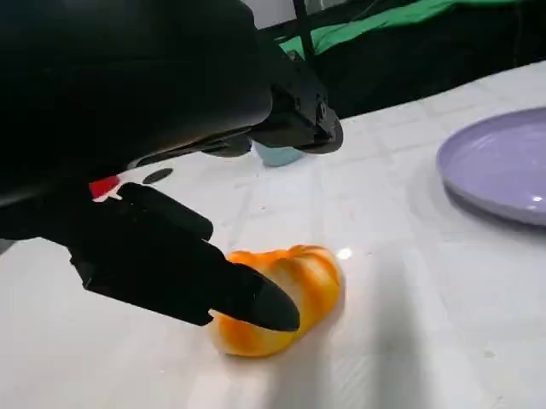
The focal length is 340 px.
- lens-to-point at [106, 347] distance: 0.275 m
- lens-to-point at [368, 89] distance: 0.801 m
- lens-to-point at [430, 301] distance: 0.227 m
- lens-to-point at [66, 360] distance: 0.275 m
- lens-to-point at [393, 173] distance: 0.387 m
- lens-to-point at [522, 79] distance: 0.525 m
